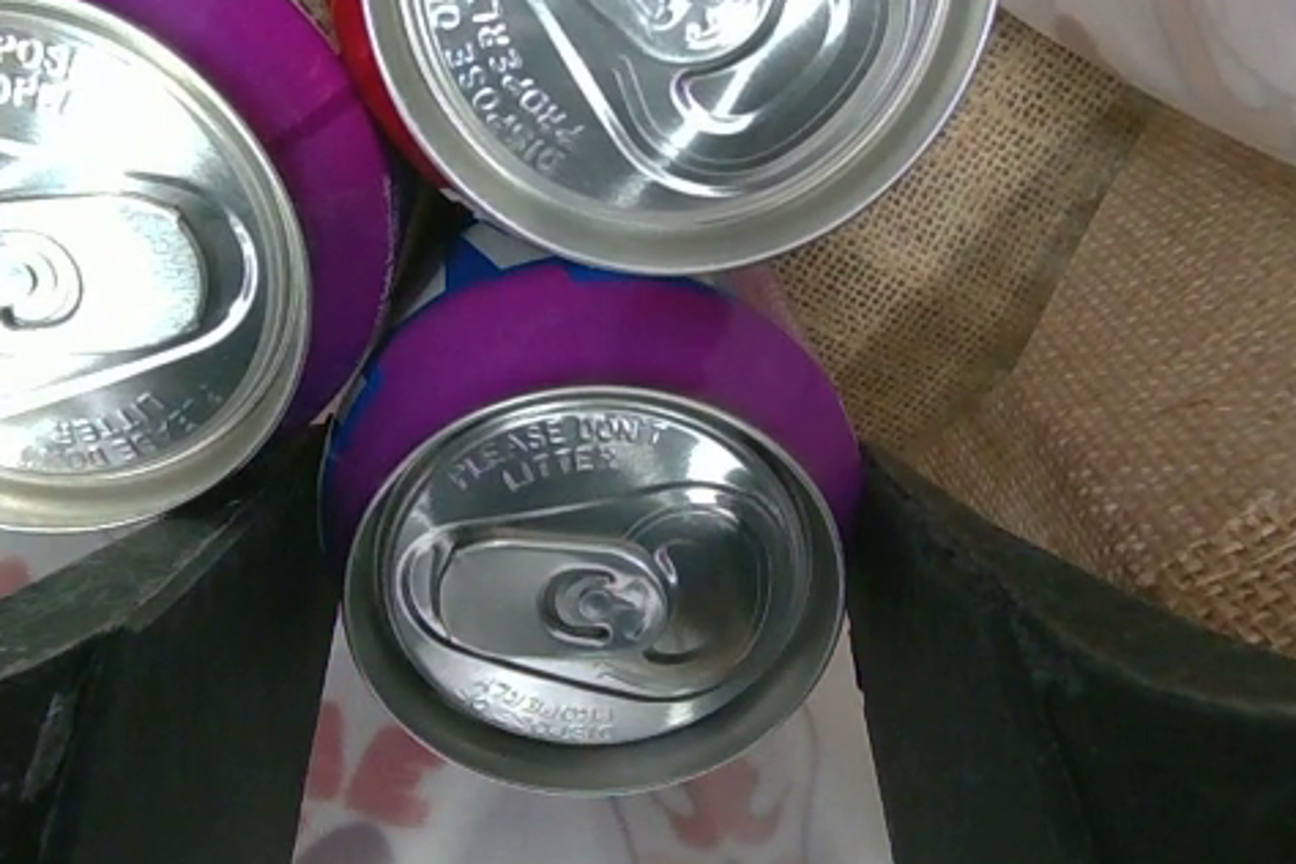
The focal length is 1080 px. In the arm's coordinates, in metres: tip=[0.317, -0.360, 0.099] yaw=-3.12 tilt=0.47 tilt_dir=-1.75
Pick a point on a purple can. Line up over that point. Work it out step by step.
Purple can: at (20, 36)
Spot straight below the gripper: (593, 452)
Offset right in the picture ≈ -0.050 m
Offset up in the picture ≈ 0.063 m
Picture right, in the arm's axes = (cos(yaw), sin(yaw)) = (cos(-3.12), sin(-3.12)) = (-1.000, -0.022)
Picture up, in the arm's axes = (-sin(yaw), cos(yaw)) = (0.022, -1.000)
Move = offset right × picture right + offset up × picture up = -0.050 × (-1.000, -0.022) + 0.063 × (0.022, -1.000) = (0.051, -0.062) m
Goal = tip + move = (0.317, -0.360) + (0.051, -0.062) = (0.368, -0.422) m
Distance to move = √(0.051² + (-0.062)²) = 0.080 m
Already lined up (within 0.02 m)? 0.080 ≥ 0.02, so no
